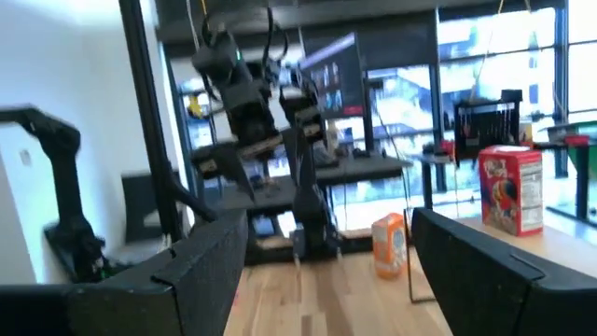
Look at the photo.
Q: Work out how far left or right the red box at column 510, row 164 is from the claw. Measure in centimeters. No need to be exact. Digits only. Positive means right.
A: +28
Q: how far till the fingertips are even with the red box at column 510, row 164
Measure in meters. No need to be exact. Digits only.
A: 0.31
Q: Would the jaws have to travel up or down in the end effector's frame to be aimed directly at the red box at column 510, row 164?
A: down
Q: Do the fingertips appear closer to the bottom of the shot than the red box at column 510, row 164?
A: yes
